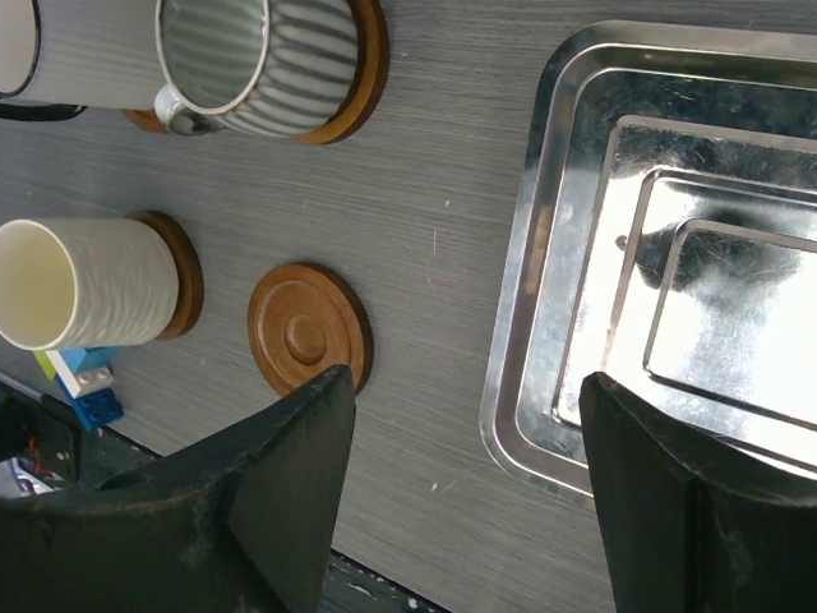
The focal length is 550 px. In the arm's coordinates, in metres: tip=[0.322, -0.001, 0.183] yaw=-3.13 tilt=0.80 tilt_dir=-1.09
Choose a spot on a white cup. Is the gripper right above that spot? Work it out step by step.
White cup: pixel (75, 275)
Where the gripper would land: (602, 294)
Error right in the picture ≈ -0.331 m
Error up in the picture ≈ 0.005 m
Picture right, in the arm's axes = (cos(yaw), sin(yaw)) = (cos(-3.13), sin(-3.13)) = (-1.000, -0.012)
Picture up, in the arm's axes = (-sin(yaw), cos(yaw)) = (0.012, -1.000)
Move = error right · picture right + error up · picture up = -0.331 · (-1.000, -0.012) + 0.005 · (0.012, -1.000) = (0.331, -0.001) m
Goal = tip + move = (0.322, -0.001) + (0.331, -0.001) = (0.653, -0.002) m
Length of the move = √(0.331² + (-0.001)²) = 0.331 m
Lined up (within 0.02 m)? 0.331 ≥ 0.02, so no
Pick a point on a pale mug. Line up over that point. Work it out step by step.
Pale mug: pixel (238, 64)
Where the gripper would land: (602, 294)
Error right in the picture ≈ -0.204 m
Error up in the picture ≈ 0.129 m
Picture right, in the arm's axes = (cos(yaw), sin(yaw)) = (cos(-3.13), sin(-3.13)) = (-1.000, -0.012)
Picture up, in the arm's axes = (-sin(yaw), cos(yaw)) = (0.012, -1.000)
Move = error right · picture right + error up · picture up = -0.204 · (-1.000, -0.012) + 0.129 · (0.012, -1.000) = (0.206, -0.127) m
Goal = tip + move = (0.322, -0.001) + (0.206, -0.127) = (0.528, -0.128) m
Length of the move = √(0.206² + (-0.127)²) = 0.242 m
Already lined up (within 0.02 m)? 0.242 ≥ 0.02, so no
